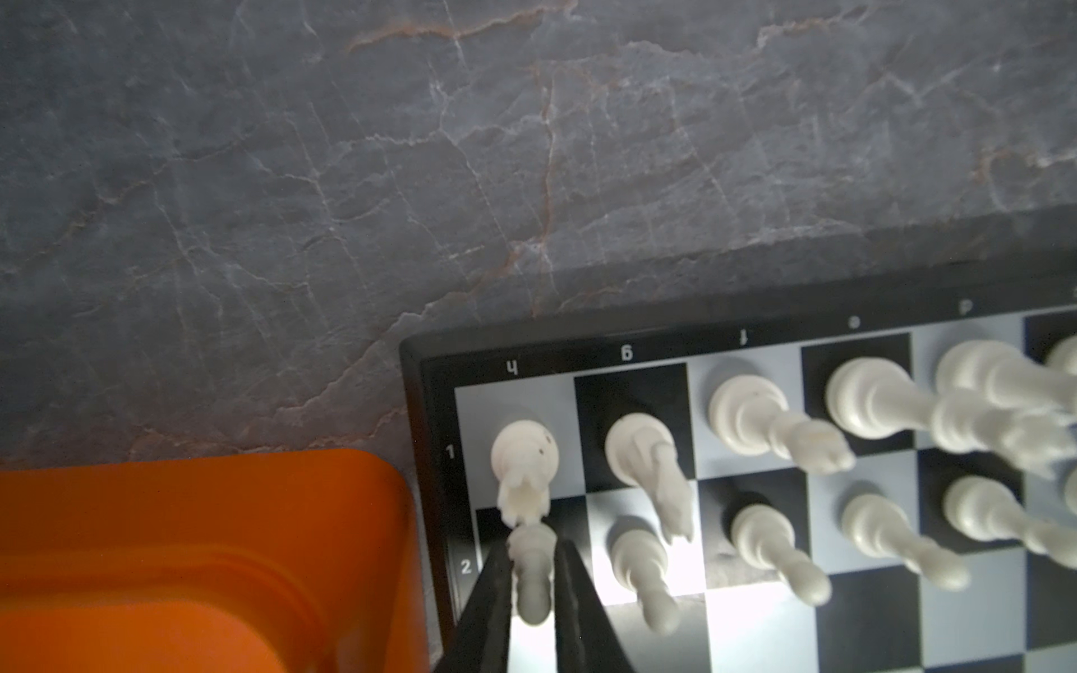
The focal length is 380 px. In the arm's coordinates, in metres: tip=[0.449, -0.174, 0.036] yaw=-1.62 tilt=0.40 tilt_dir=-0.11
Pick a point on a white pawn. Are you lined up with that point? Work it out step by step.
White pawn: pixel (533, 591)
Going straight down, the gripper lands at: (532, 560)
Error right in the picture ~ 0.000 m
Error up in the picture ~ -0.002 m
Picture right, in the arm's axes = (cos(yaw), sin(yaw)) = (cos(-1.62), sin(-1.62)) = (-0.049, -0.999)
Picture up, in the arm's axes = (-sin(yaw), cos(yaw)) = (0.999, -0.049)
Move = error right * picture right + error up * picture up = 0.000 * (-0.049, -0.999) + (-0.002) * (0.999, -0.049) = (-0.002, 0.000) m
New position = tip + move = (0.449, -0.174) + (-0.002, 0.000) = (0.447, -0.174) m
Length of the move = sqrt((-0.002)**2 + 0.000**2) = 0.002 m
Lined up (within 0.02 m)? 0.002 < 0.02, so yes
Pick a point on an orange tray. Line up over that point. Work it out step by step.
Orange tray: pixel (204, 553)
Going straight down, the gripper lands at: (532, 560)
Error right in the picture ~ -0.061 m
Error up in the picture ~ 0.016 m
Picture right, in the arm's axes = (cos(yaw), sin(yaw)) = (cos(-1.62), sin(-1.62)) = (-0.049, -0.999)
Picture up, in the arm's axes = (-sin(yaw), cos(yaw)) = (0.999, -0.049)
Move = error right * picture right + error up * picture up = -0.061 * (-0.049, -0.999) + 0.016 * (0.999, -0.049) = (0.019, 0.060) m
New position = tip + move = (0.449, -0.174) + (0.019, 0.060) = (0.468, -0.114) m
Length of the move = sqrt(0.019**2 + 0.060**2) = 0.063 m
Lined up already (within 0.02 m)? 0.063 >= 0.02, so no
